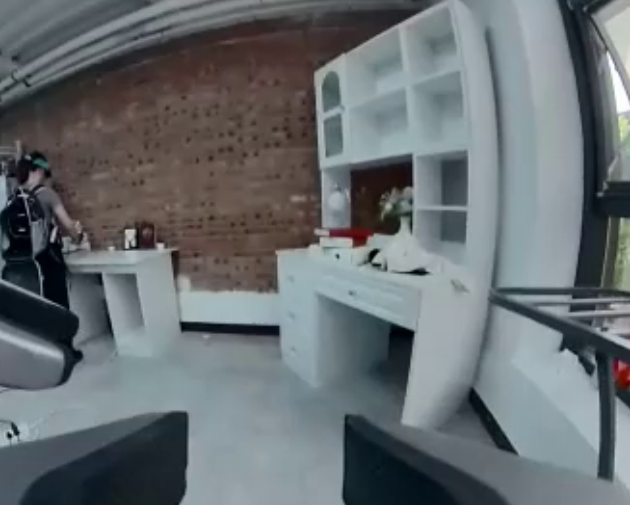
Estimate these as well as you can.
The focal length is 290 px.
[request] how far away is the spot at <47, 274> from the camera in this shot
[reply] 4.6 ft
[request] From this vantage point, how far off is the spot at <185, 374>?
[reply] 5.4 ft
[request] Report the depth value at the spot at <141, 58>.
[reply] 6.5 ft
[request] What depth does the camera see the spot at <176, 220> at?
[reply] 7.3 ft
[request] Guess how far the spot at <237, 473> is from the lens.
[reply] 3.1 ft
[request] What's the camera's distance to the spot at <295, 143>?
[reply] 6.9 ft
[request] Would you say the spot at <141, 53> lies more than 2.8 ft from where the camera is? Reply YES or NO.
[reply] YES
